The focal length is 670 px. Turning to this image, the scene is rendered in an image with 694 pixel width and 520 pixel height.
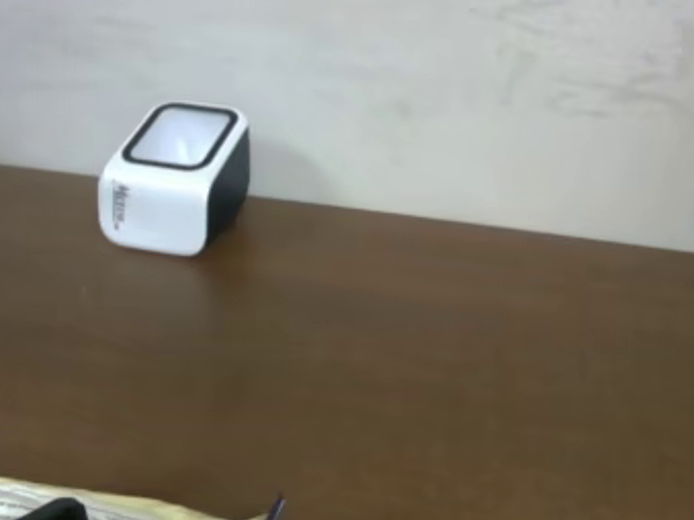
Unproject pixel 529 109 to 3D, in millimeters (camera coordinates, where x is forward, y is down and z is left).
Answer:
(582, -133, -162)

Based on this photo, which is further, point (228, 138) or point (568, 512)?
point (228, 138)

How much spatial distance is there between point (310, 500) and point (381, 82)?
39.3 cm

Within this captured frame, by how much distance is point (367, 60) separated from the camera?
1.948 feet

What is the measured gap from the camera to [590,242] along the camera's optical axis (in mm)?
610

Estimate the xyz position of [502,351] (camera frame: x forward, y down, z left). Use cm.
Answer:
(44.5, 6.2, -10.7)

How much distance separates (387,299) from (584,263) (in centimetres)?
19.7

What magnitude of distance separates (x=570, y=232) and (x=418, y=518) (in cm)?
38.8

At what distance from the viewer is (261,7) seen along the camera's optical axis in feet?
1.948

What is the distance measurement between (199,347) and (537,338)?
23.0 cm

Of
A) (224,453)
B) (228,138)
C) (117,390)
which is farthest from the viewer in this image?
(228,138)

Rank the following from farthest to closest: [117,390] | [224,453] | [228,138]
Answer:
1. [228,138]
2. [117,390]
3. [224,453]

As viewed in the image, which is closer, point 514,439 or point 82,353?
point 514,439

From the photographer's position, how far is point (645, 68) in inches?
21.57

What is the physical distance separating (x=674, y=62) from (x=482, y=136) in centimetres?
17.2

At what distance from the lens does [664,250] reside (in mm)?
604

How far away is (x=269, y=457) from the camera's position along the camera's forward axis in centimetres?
34.8

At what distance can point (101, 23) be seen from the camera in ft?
2.071

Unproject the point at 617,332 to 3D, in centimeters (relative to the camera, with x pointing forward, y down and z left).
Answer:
(47.1, 5.3, -20.0)

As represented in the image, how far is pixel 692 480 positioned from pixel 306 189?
17.09 inches

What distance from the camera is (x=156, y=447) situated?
35.3 centimetres

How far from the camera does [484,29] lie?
56.3 centimetres

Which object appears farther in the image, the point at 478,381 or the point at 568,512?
the point at 478,381
